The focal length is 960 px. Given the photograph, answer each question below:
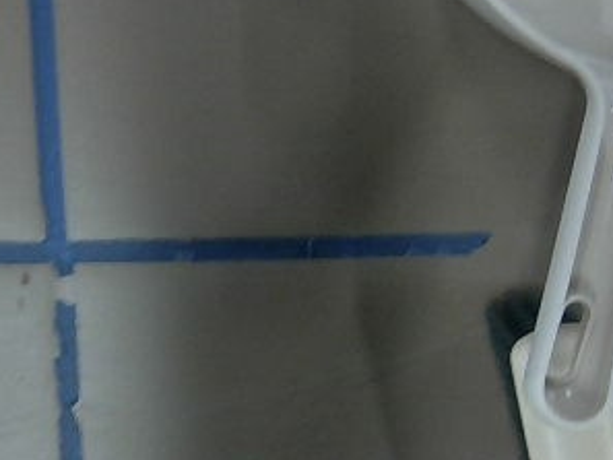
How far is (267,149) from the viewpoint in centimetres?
40.6

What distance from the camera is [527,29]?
0.38 meters

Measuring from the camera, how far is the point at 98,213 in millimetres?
402

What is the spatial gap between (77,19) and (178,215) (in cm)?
9.1

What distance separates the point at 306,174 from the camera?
409 millimetres

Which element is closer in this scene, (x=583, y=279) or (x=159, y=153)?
(x=583, y=279)

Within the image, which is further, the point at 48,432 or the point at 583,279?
the point at 48,432

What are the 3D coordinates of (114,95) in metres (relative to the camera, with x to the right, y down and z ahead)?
(-0.080, -0.056, 0.396)

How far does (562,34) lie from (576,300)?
12.4 cm

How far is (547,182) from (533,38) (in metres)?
0.07

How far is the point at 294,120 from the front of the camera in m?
0.41

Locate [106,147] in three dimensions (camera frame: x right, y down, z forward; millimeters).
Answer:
(-84, -35, 398)

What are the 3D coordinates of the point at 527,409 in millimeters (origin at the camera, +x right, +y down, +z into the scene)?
(88, 72, 386)

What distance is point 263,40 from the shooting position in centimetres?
39.9

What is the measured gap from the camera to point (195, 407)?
41.8cm

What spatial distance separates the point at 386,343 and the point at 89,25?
186 millimetres

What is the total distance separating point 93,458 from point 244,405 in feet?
0.23

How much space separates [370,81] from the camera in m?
0.41

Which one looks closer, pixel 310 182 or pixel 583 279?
pixel 583 279

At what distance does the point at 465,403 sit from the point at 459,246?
0.233 feet

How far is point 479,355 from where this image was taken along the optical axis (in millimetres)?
428
